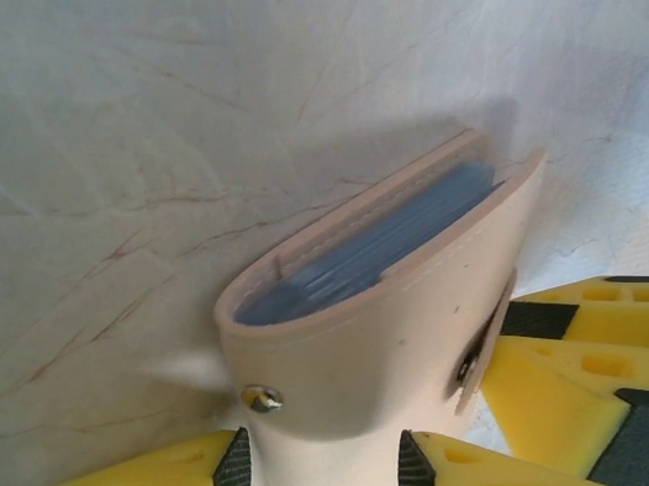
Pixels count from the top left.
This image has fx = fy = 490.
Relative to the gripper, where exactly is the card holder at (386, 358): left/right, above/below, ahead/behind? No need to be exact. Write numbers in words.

Right: one centimetre, up: two centimetres and forward: zero centimetres.

